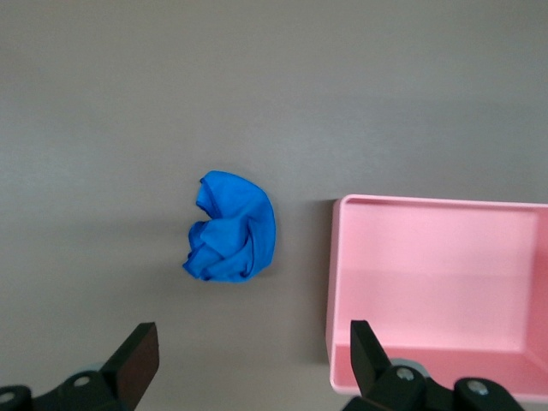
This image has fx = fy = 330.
Distance from the end of the fingers to the pink tub seen at x=446, y=276, please. In centimeters, please.

Measured at the fingertips, my distance to the pink tub seen at x=446, y=276 is 42.6 centimeters.

